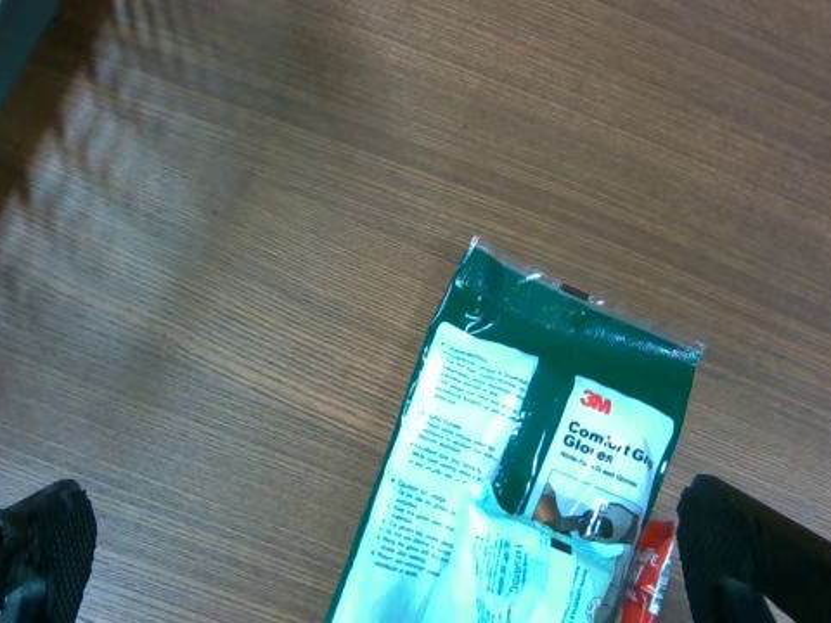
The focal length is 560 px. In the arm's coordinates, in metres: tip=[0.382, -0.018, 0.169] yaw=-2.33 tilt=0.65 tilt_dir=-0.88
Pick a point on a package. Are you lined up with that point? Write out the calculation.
Package: pixel (549, 395)
Spot straight below the gripper: (351, 454)
Error right in the image ≈ 0.094 m
Error up in the image ≈ 0.029 m
Image right, in the arm's axes = (cos(yaw), sin(yaw)) = (cos(-2.33), sin(-2.33)) = (-0.688, -0.725)
Image up, in the arm's axes = (-sin(yaw), cos(yaw)) = (0.725, -0.688)
Move = error right × image right + error up × image up = 0.094 × (-0.688, -0.725) + 0.029 × (0.725, -0.688) = (-0.044, -0.088) m
Goal = tip + move = (0.382, -0.018) + (-0.044, -0.088) = (0.338, -0.106) m
Distance to move = √((-0.044)² + (-0.088)²) = 0.098 m
Lined up (within 0.02 m)? 0.098 ≥ 0.02, so no
